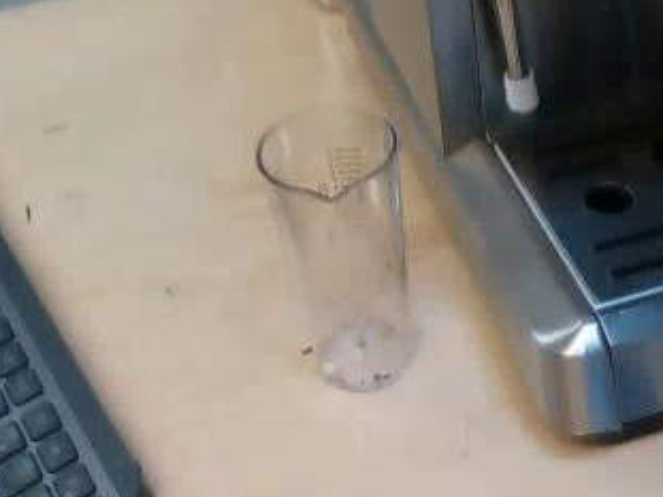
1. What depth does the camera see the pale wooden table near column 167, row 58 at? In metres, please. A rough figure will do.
0.74 metres.
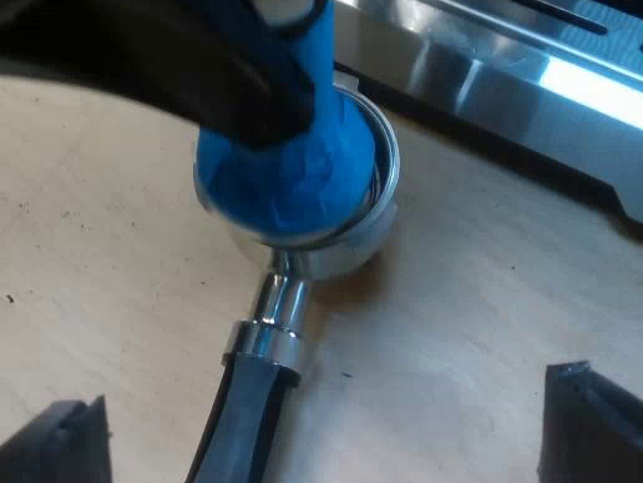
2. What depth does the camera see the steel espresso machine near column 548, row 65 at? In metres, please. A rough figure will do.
0.26 metres.
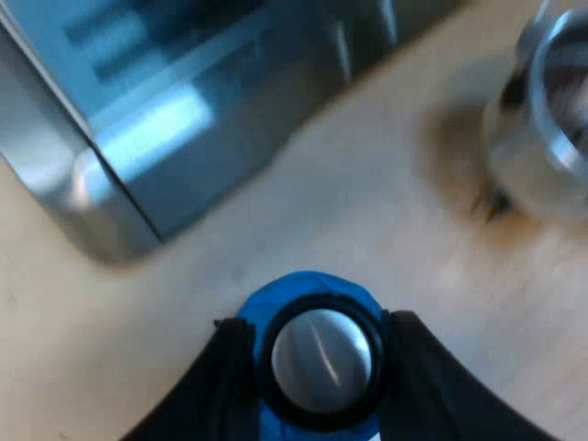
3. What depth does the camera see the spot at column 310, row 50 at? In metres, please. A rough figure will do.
0.19 metres.
